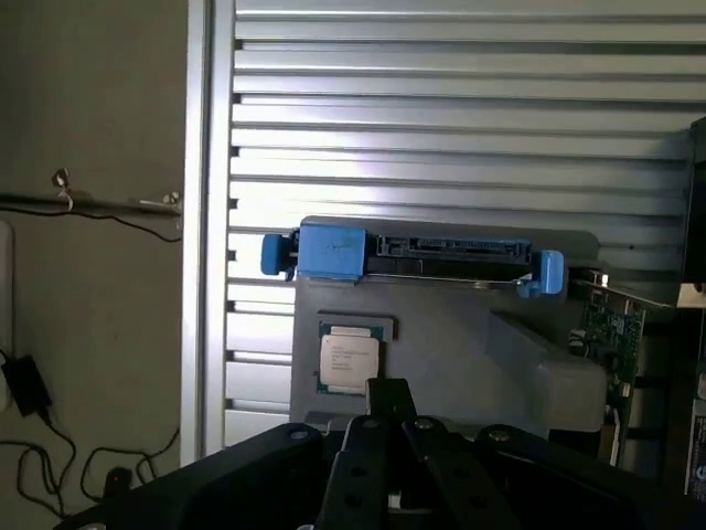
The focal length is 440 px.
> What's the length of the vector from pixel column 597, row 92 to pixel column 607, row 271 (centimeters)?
12.8 centimeters
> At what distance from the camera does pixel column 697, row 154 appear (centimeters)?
28.6 centimeters
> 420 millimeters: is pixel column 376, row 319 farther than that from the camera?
No
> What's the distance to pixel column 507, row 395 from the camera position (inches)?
12.6 inches
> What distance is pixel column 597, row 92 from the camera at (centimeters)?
30.6 centimeters
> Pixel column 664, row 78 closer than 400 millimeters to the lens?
Yes
